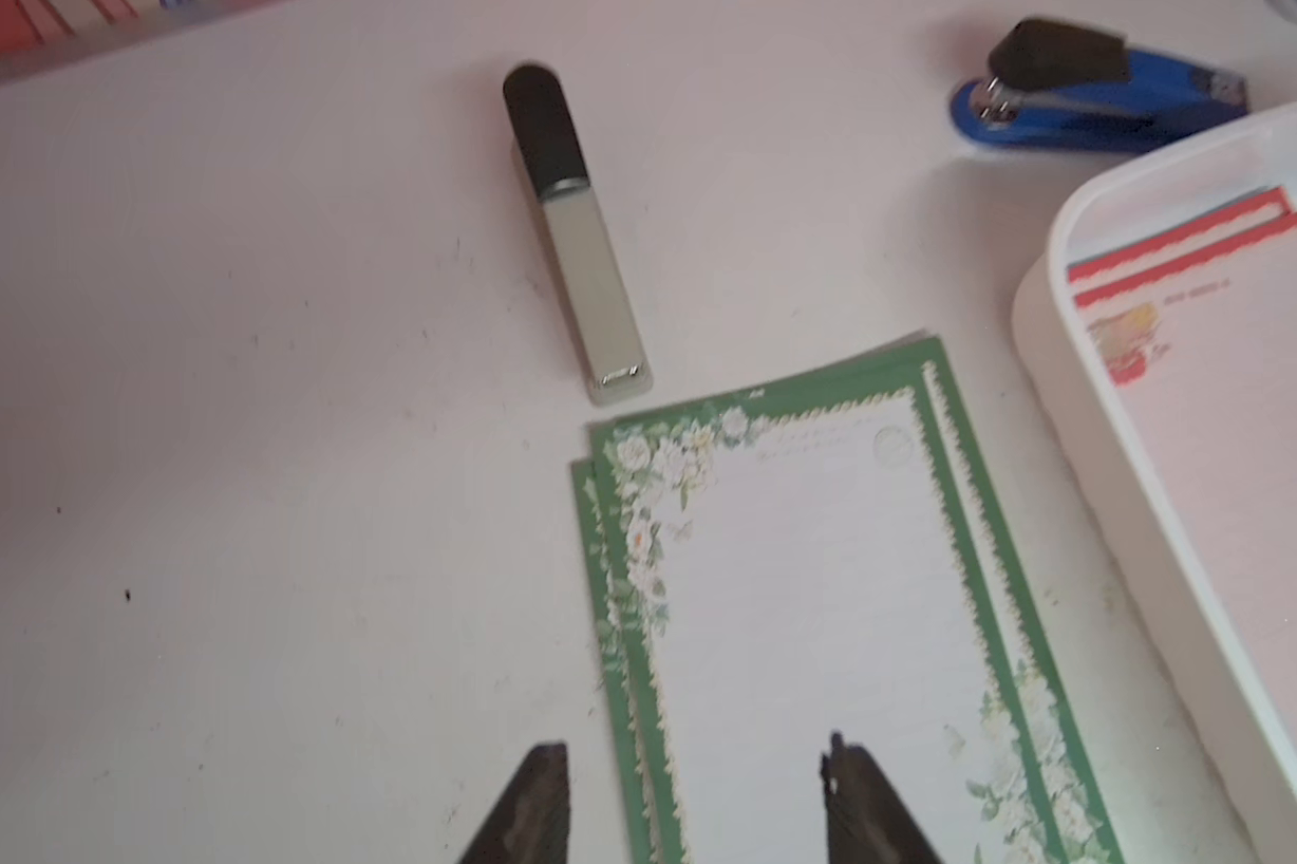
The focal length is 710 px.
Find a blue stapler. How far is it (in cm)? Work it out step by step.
Pixel: (1072, 91)
Edges: (1097, 151), (1102, 31)
Apparent span = √((1102 − 1097)² + (151 − 31)²) = 120 px
True span ≈ 6.2 cm
Distance = focal length × true span / apparent span = 710 × 6.2 / 120 = 36.7 cm
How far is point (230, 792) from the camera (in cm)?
29.6
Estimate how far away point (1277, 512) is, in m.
0.35
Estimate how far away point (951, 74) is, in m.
0.42
